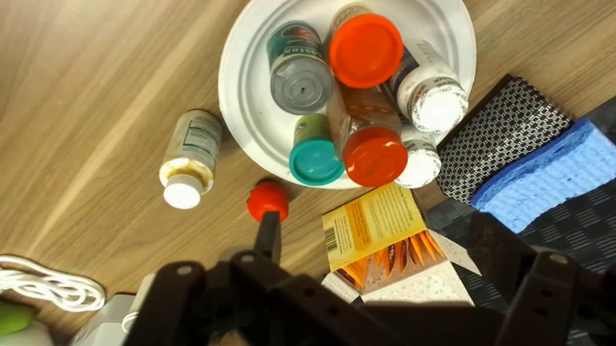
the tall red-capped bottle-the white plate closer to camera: the tall red-capped bottle
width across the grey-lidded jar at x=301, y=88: 39 mm
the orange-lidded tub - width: 50 mm
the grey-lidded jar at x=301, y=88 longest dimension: 73 mm
